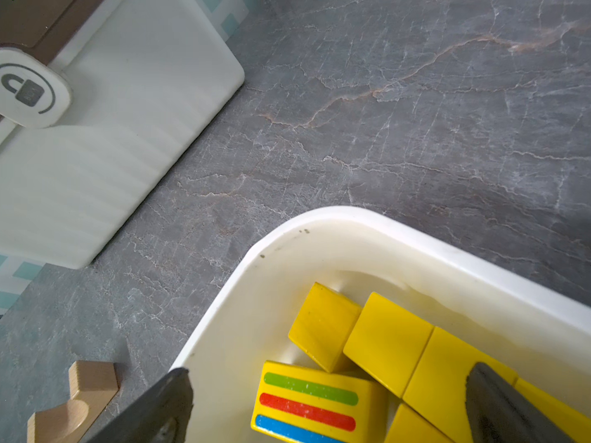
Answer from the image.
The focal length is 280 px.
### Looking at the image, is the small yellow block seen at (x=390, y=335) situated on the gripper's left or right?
right

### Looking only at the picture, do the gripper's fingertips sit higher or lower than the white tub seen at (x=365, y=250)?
lower

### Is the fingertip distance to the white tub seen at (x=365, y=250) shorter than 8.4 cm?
yes

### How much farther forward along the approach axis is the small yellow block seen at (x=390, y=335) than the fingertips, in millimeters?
29

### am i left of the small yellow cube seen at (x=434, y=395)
yes

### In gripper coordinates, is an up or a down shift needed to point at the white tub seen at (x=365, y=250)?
up

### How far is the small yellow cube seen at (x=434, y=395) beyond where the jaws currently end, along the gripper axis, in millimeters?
7

